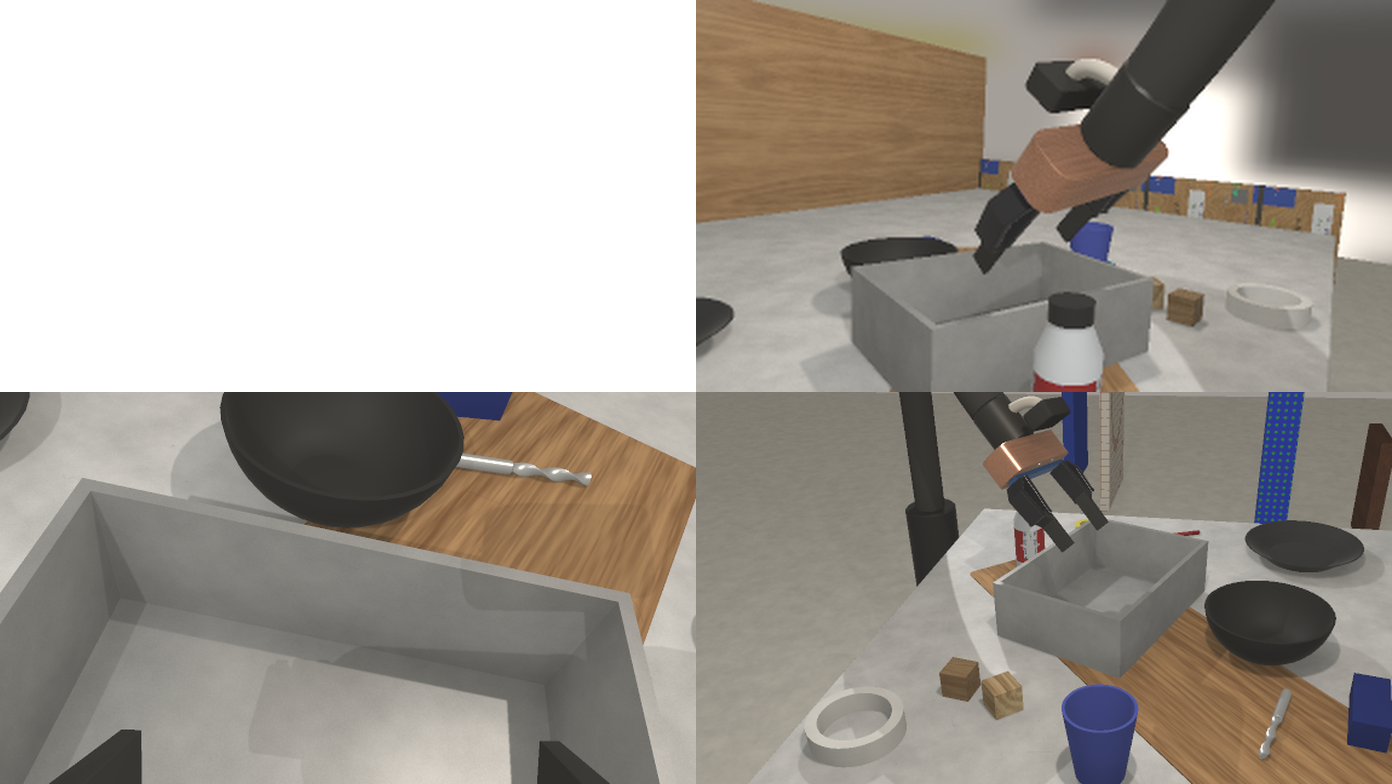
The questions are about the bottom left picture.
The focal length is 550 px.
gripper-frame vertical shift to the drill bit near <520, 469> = 110 mm up
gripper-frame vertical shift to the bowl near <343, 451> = 121 mm up
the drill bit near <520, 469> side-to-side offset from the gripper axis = 129 mm right
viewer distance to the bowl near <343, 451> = 384 mm
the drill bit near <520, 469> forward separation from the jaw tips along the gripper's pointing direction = 272 mm
